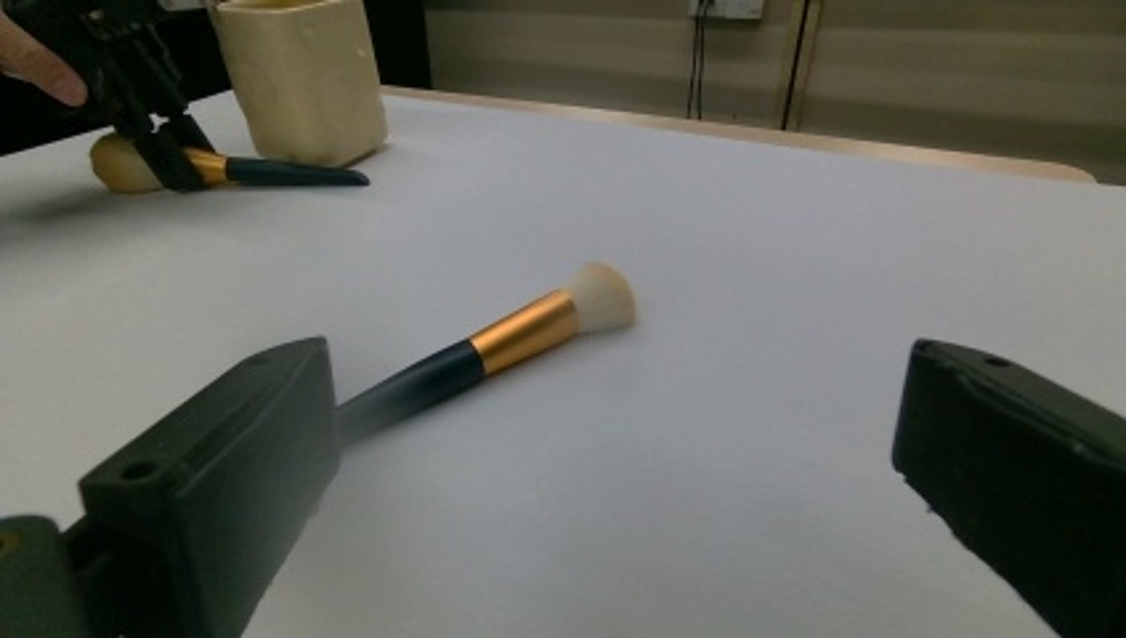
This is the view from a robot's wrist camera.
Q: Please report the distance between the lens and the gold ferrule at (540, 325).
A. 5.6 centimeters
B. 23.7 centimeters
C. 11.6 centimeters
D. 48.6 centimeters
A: B
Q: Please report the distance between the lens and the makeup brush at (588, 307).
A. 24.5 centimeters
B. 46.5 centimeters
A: A
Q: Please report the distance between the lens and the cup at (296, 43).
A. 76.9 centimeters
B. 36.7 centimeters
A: B
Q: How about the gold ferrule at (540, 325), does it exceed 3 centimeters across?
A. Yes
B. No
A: B
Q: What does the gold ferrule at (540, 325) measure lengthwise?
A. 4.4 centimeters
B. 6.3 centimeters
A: A
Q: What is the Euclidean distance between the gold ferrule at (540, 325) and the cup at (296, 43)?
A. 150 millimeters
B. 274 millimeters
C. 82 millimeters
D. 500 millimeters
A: B
